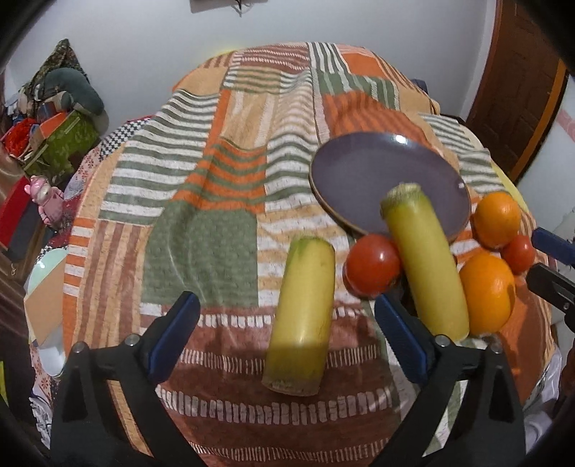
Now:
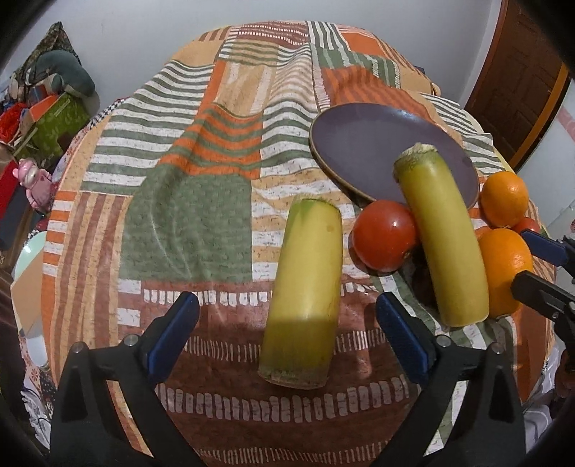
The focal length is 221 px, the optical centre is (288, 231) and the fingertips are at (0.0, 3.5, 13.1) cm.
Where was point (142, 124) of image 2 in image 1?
[154, 157]
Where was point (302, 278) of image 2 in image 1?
[298, 306]
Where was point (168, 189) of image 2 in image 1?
[182, 225]
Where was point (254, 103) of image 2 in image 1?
[259, 134]
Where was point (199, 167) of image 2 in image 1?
[209, 202]
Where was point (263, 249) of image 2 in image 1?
[268, 279]
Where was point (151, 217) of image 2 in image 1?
[169, 250]
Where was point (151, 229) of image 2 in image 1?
[169, 260]
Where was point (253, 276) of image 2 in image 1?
[259, 302]
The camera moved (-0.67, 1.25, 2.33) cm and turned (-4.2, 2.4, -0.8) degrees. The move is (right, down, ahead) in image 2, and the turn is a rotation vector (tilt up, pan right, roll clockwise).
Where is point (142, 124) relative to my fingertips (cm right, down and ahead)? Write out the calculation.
In image 1: (154, 157)
Lens distortion: too large to triangulate
Depth by eye ≈ 20.8 cm
Right of the camera ≈ -18.2 cm
Down from the camera ≈ -13.4 cm
Offset = (right, down, depth) - fingertips = (-18.2, -13.4, 20.8) - (0.0, 3.5, 13.1) = (-18.2, -16.9, 7.7) cm
Between the fingers? no
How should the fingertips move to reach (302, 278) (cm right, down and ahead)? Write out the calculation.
In image 1: (298, 306)
Lens distortion: small
Without the rotation = (298, 306) rotated by (4.2, -2.4, 0.8) degrees = (288, 288)
Shift in x = 288 - 302 = -14 px
Pixels from centre = 288 - 288 = 0 px
Depth = (focal length · move right - pixels from centre · move ahead) / shift = (221 · (-0.67) - 0 · 2.33) / (-14) = (-148.07 - 0) / (-14) = -148.07 / (-14) = 10.6 cm
Right of the camera = (x - centre x) · depth / focal length = (302 - 288) · 10.6 / 221 = 0.7 cm
Down from the camera = (y - centre y) · depth / focal length = (278 - 231) · 10.6 / 221 = 2.3 cm
Offset = (right, down, depth) - fingertips = (0.7, 2.3, 10.6) - (0.0, 3.5, 13.1) = (0.7, -1.2, -2.5) cm
Between the fingers? maybe
